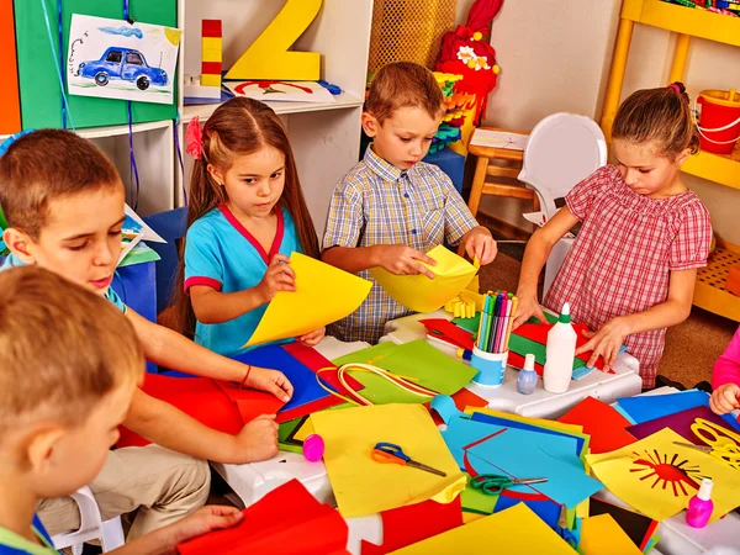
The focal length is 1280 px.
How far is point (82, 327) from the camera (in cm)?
160.0
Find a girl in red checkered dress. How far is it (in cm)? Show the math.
Pixel: (628, 236)
Edge pixels: (593, 364), (670, 85)
Span in the image = √((670 − 593)² + (364 − 85)²) = 289 px
True span ≈ 61.3 cm
Depth = focal length × true span / span in the image = 1280 × 61.3 / 289 = 271.5 cm
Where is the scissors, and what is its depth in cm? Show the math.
Pixel: (398, 458)
Edge pixels: (373, 449), (445, 475)
Span in the image = √((445 − 373)² + (475 − 449)²) = 77 px
True span ≈ 12.3 cm
Depth = focal length × true span / span in the image = 1280 × 12.3 / 77 = 204.5 cm
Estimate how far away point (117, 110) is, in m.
3.148
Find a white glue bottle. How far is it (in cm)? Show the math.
Pixel: (560, 354)
Edge pixels: (555, 392), (566, 302)
Span in the image = √((566 − 555)² + (392 − 302)²) = 91 px
True span ≈ 16.1 cm
Depth = focal length × true span / span in the image = 1280 × 16.1 / 91 = 226.5 cm
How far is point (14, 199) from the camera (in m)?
2.075
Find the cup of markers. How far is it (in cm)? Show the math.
Pixel: (493, 338)
Edge pixels: (485, 385), (502, 291)
Span in the image = √((502 − 485)² + (385 − 291)²) = 96 px
True span ≈ 17.0 cm
Depth = focal length × true span / span in the image = 1280 × 17.0 / 96 = 226.7 cm
